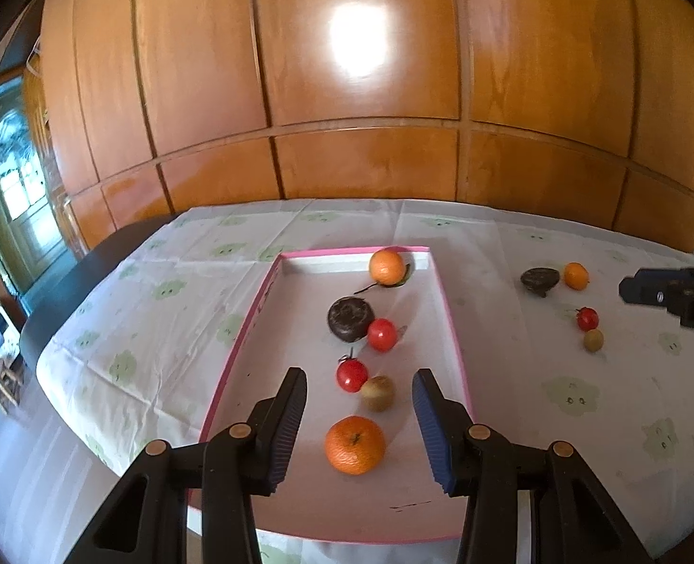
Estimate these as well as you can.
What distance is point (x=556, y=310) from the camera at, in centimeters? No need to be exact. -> 28
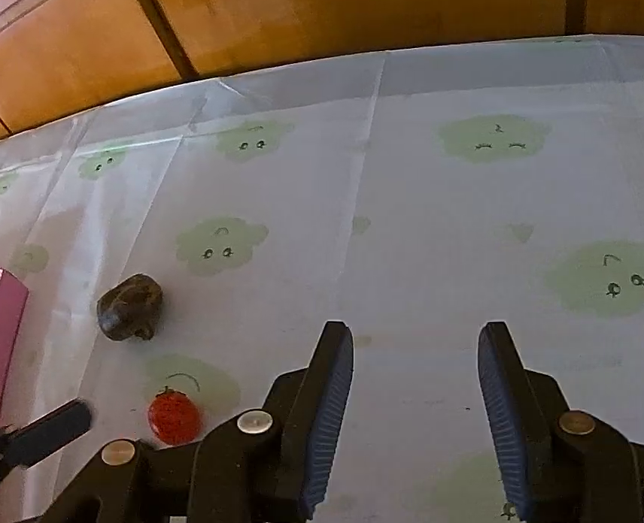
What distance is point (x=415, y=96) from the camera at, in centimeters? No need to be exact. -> 31
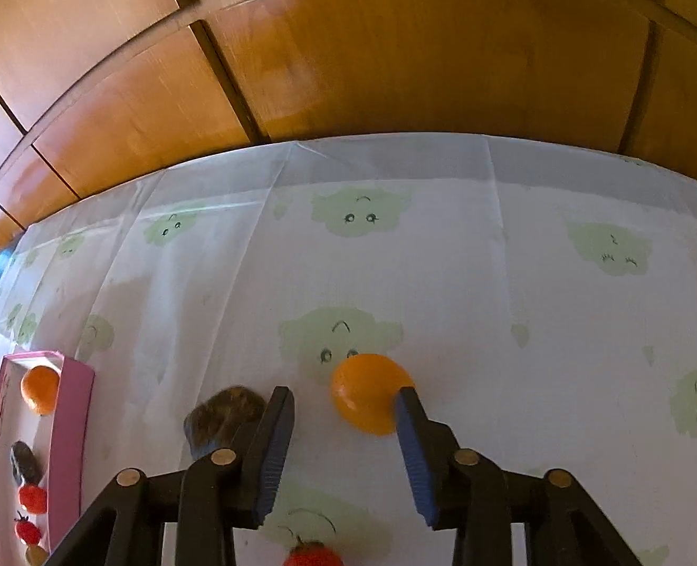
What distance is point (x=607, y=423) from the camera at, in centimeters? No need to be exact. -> 11
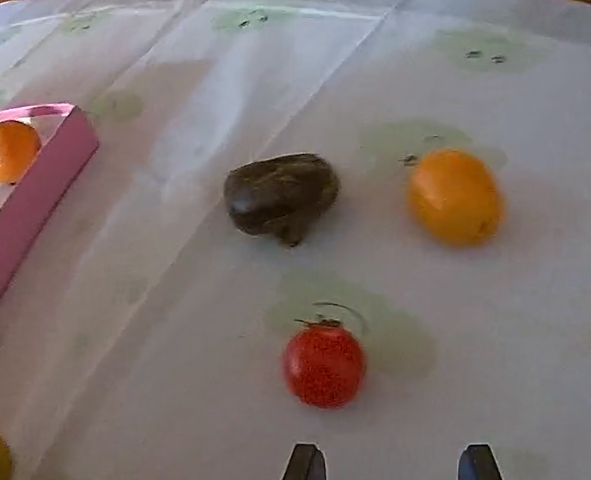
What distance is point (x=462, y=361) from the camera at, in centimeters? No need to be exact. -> 17
